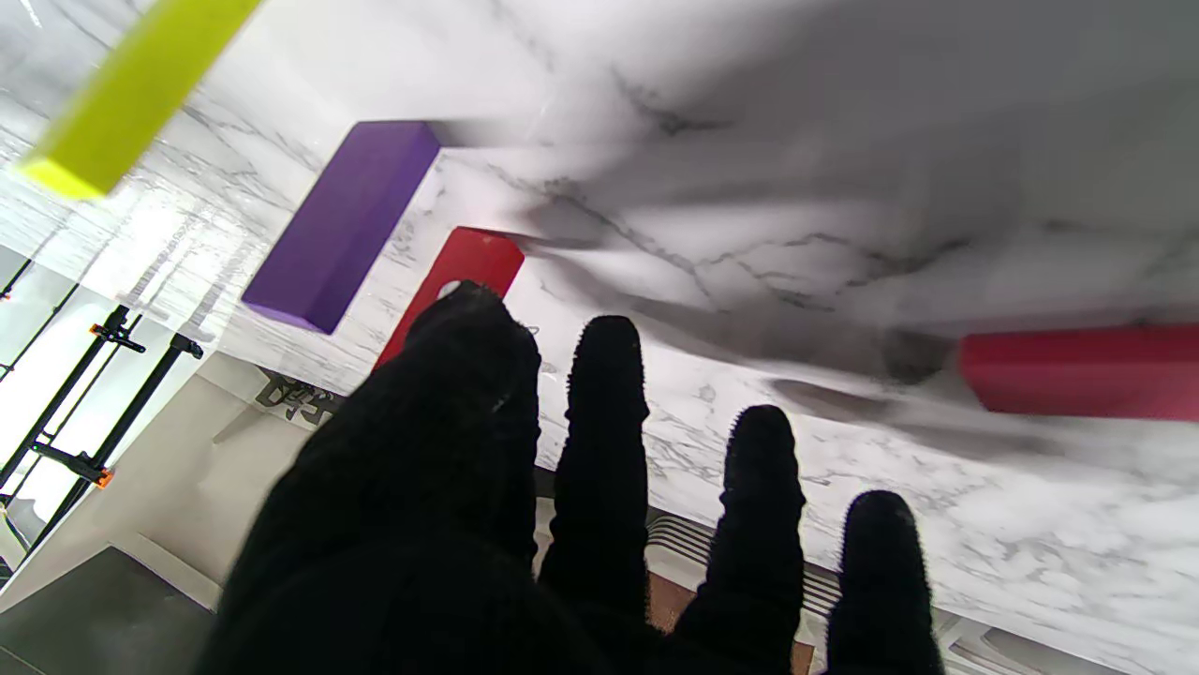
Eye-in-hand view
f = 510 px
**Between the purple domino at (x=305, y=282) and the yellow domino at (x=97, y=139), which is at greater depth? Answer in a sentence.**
Comparing the yellow domino at (x=97, y=139) and the purple domino at (x=305, y=282), the more distant object is the purple domino.

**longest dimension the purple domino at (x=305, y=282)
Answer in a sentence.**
The actual length of the purple domino at (x=305, y=282) is close to 4.4 cm.

